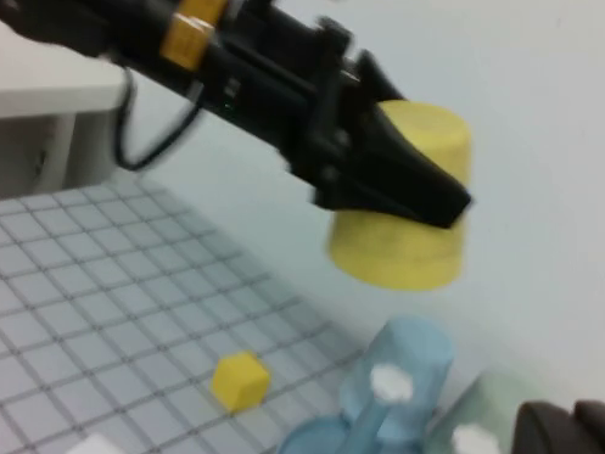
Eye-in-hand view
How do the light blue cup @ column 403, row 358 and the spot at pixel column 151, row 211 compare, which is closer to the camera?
The light blue cup @ column 403, row 358
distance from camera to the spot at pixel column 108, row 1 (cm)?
32.4 centimetres
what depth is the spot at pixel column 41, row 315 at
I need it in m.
0.558 metres
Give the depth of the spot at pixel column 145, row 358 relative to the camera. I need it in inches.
22.0 inches
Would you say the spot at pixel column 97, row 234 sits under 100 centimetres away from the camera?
Yes
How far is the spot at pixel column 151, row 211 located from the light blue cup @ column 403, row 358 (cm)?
31.9 centimetres
